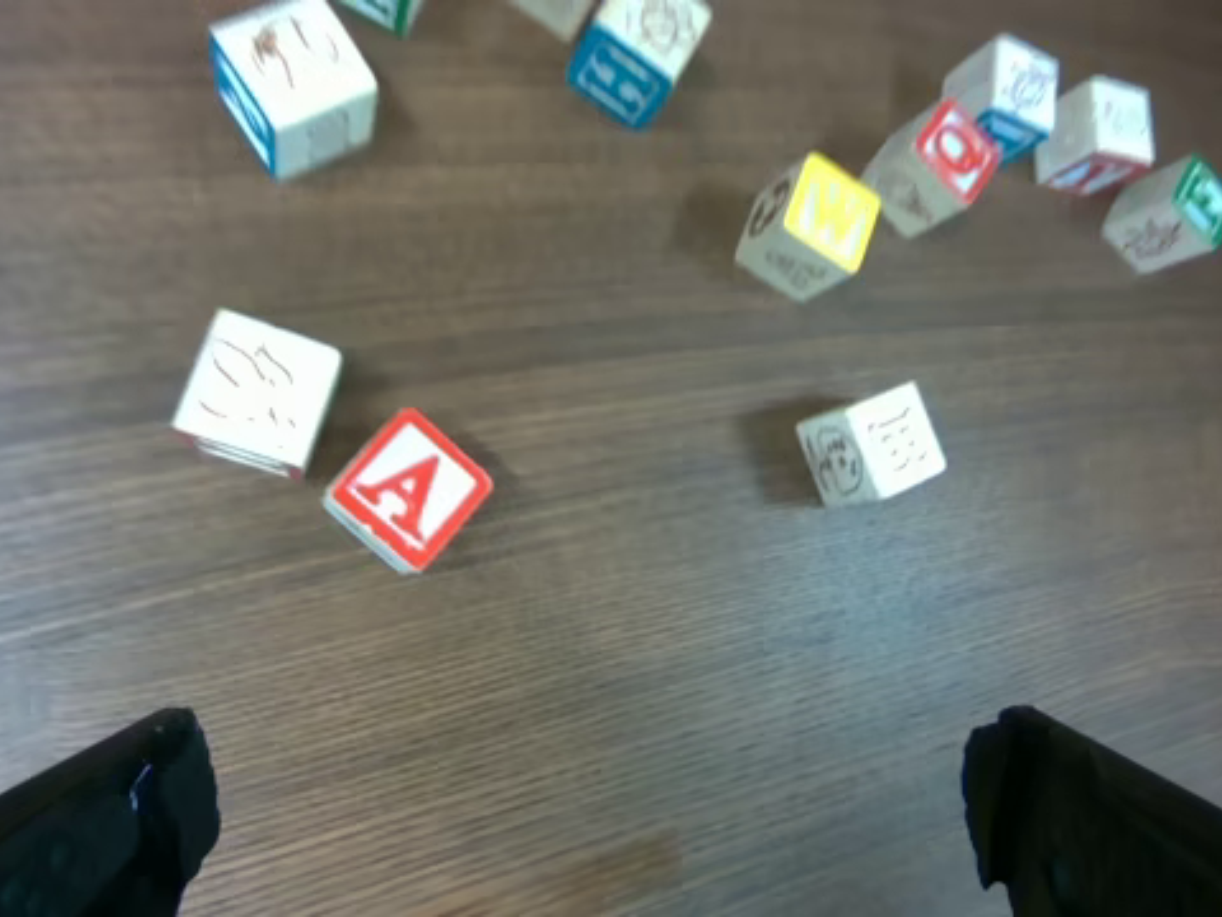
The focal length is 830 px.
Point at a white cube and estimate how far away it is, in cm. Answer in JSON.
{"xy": [874, 457], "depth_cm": 25.2}
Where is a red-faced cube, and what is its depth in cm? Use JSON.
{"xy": [411, 487], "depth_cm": 20.1}
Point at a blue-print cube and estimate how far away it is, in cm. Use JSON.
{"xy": [614, 47], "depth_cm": 24.6}
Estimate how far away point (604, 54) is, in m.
0.250
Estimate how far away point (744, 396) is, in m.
0.273
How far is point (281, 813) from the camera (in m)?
0.208
